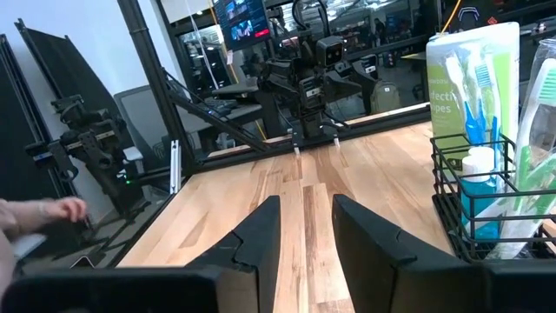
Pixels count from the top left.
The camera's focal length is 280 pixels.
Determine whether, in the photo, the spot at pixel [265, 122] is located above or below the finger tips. Above.
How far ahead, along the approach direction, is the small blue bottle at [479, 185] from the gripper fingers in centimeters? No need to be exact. 15 centimetres.
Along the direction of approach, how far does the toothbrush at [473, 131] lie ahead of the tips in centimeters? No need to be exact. 22 centimetres.
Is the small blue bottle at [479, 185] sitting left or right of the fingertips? Right.
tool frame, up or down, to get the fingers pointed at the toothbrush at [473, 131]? Down.
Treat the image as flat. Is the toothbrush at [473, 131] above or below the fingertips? Above.
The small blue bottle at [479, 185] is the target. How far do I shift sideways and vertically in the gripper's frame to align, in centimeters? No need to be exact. 18 centimetres right, then 7 centimetres down.
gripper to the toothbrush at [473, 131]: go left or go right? Right.
